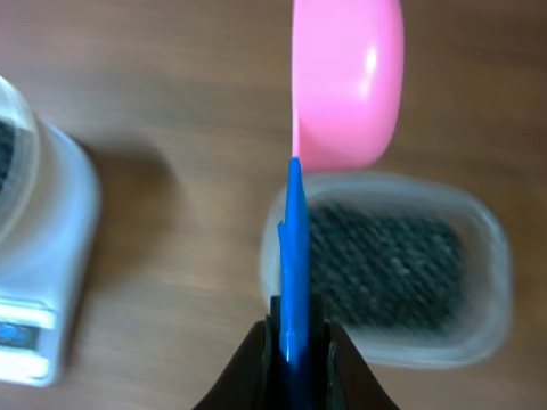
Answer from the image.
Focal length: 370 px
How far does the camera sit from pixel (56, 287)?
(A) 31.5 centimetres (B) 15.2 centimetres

(A) 31.5 centimetres

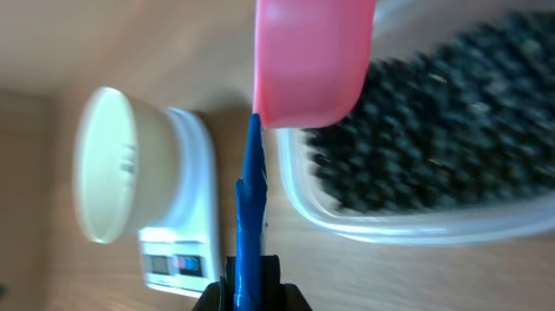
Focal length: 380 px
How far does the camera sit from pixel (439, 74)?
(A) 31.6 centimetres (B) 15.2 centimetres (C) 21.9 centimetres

(C) 21.9 centimetres

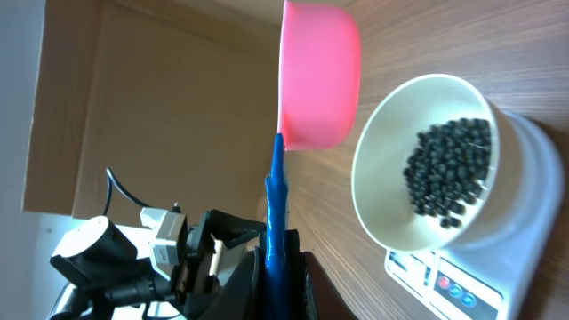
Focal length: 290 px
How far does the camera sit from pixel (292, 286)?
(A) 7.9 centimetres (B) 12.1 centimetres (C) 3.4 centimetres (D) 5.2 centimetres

(A) 7.9 centimetres

